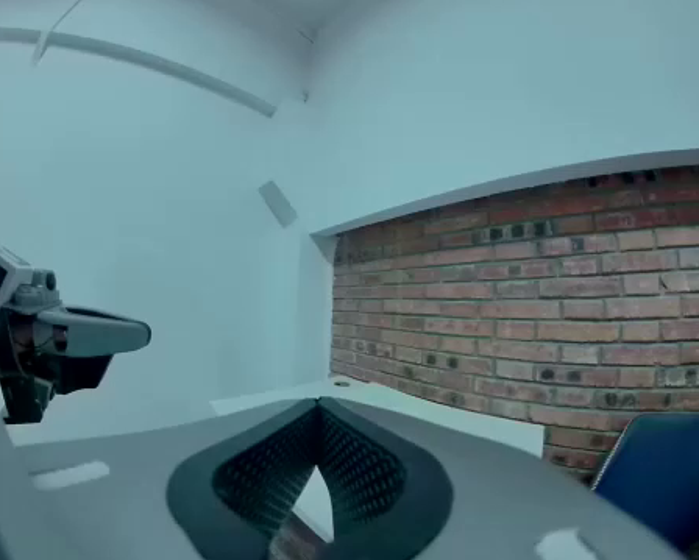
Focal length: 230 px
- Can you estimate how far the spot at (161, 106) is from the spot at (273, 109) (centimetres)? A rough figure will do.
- 57 centimetres
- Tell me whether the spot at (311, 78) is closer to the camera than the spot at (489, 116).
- nope
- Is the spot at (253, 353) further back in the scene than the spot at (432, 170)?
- yep
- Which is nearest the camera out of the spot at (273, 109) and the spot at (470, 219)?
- the spot at (470, 219)
